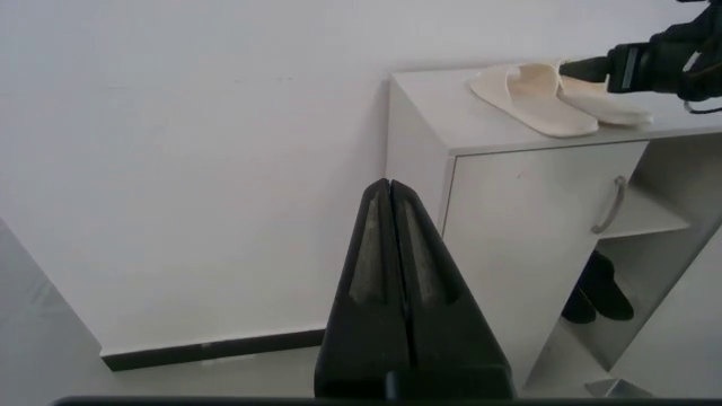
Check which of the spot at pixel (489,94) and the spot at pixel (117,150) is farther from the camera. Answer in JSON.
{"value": "spot at pixel (117,150)"}

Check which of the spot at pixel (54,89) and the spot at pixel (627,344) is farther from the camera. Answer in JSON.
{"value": "spot at pixel (627,344)"}

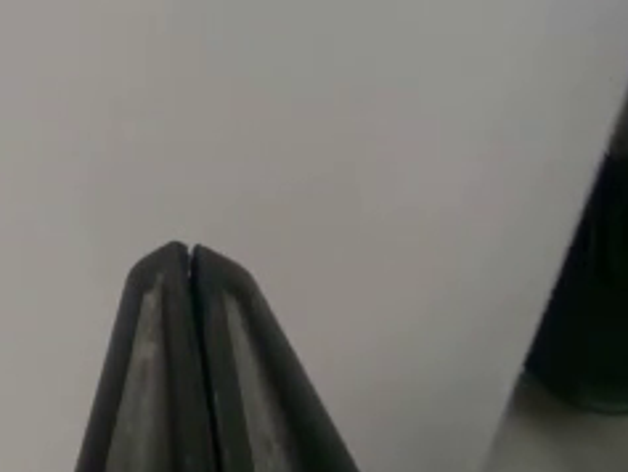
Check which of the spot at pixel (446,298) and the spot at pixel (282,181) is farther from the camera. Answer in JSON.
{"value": "spot at pixel (446,298)"}

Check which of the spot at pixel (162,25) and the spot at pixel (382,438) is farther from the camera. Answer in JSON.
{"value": "spot at pixel (382,438)"}

